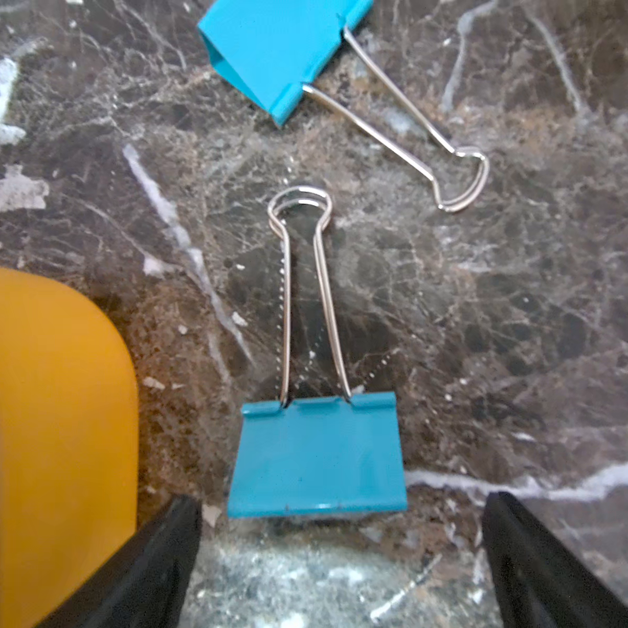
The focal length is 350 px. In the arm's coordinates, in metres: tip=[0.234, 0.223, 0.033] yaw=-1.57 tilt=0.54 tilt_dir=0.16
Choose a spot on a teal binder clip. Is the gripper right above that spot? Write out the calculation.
Teal binder clip: pixel (320, 450)
Where the gripper would land: (338, 514)
Gap right in the image ≈ -0.006 m
Gap up in the image ≈ 0.014 m
Image right, in the arm's axes = (cos(yaw), sin(yaw)) = (cos(-1.57), sin(-1.57)) = (0.001, -1.000)
Image up, in the arm's axes = (-sin(yaw), cos(yaw)) = (1.000, 0.001)
Move = gap right × image right + gap up × image up = -0.006 × (0.001, -1.000) + 0.014 × (1.000, 0.001) = (0.014, 0.006) m
Target = tip + move = (0.234, 0.223) + (0.014, 0.006) = (0.248, 0.229) m
Length of the move = √(0.014² + 0.006²) = 0.015 m
Lined up (within 0.02 m)? 0.015 < 0.02, so yes
